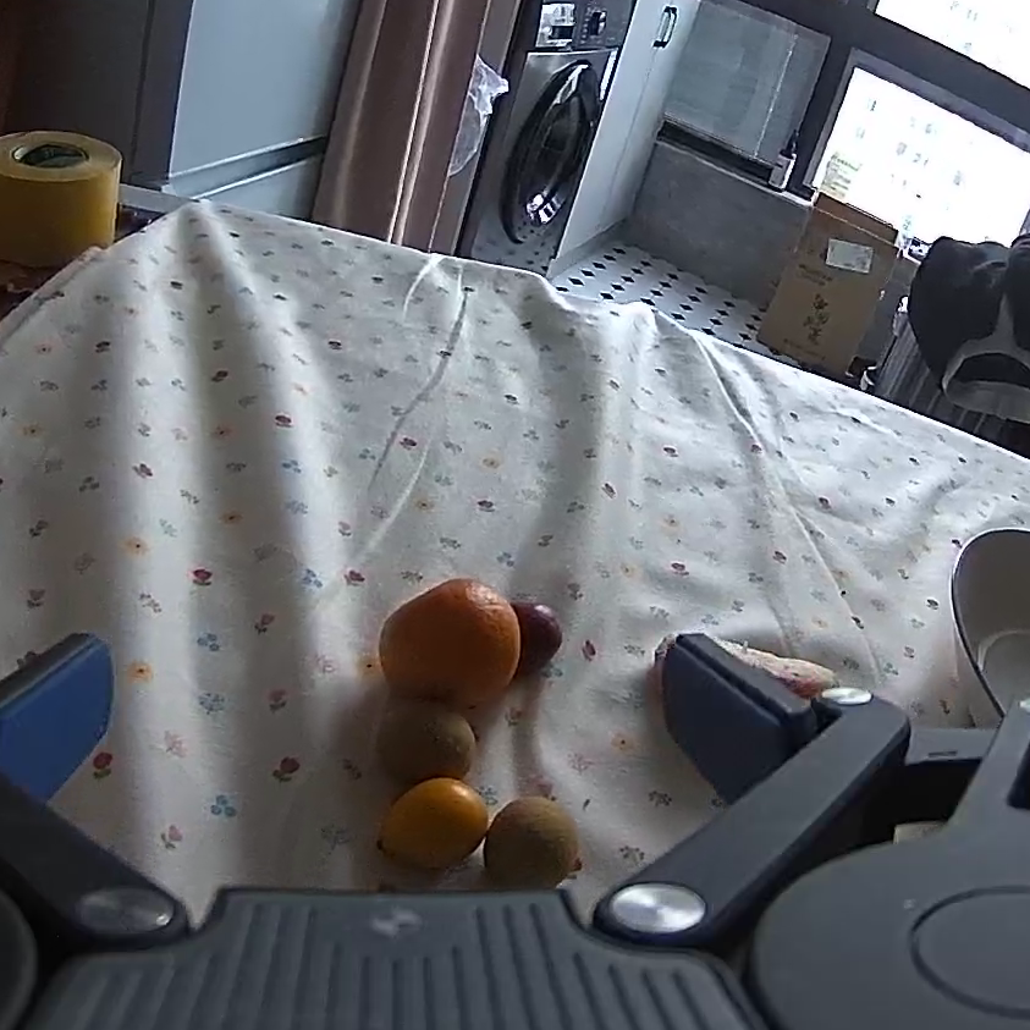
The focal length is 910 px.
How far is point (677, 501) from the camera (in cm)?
40.2
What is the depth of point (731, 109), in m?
2.673
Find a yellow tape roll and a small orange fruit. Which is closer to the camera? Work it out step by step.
Yellow tape roll: pixel (44, 188), depth ≈ 43.0 cm
Small orange fruit: pixel (451, 640), depth ≈ 25.7 cm
Depths: 25.7 < 43.0
Closer: small orange fruit
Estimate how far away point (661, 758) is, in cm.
27.7
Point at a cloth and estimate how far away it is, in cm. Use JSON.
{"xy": [241, 431], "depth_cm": 36.3}
